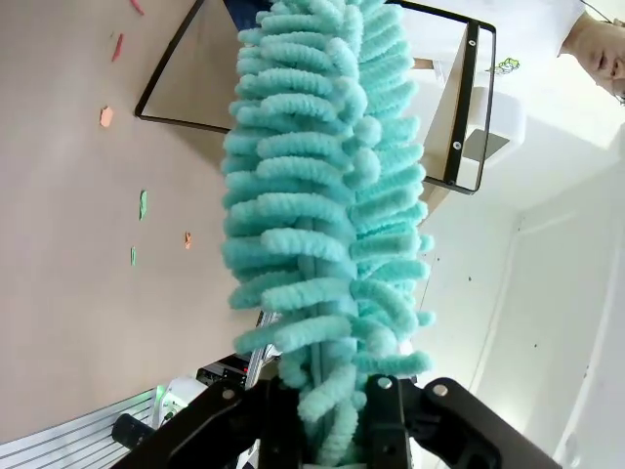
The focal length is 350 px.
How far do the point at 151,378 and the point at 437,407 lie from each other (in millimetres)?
549

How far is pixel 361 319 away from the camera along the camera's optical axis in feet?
0.347

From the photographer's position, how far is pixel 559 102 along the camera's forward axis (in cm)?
177.1

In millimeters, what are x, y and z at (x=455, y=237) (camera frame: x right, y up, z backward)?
(1484, 164, -3654)

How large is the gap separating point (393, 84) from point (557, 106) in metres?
2.468

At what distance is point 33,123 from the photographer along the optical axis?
0.708 feet

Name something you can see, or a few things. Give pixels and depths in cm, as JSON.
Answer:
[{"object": "duster", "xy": [312, 195], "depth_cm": 10.3}]

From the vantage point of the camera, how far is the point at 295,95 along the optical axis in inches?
4.07

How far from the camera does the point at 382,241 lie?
11.0 centimetres

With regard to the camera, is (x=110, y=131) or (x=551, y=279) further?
(x=551, y=279)

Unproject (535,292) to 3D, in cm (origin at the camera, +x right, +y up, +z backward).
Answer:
(194.0, -35.6, -275.0)

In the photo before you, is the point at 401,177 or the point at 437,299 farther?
the point at 437,299

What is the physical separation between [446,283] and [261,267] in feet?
12.206

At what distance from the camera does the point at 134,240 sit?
40.9 centimetres

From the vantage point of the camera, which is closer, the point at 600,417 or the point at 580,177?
the point at 600,417

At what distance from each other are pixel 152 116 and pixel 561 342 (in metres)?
2.638

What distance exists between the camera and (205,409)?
8.9cm

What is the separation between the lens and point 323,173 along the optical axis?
10.3 centimetres
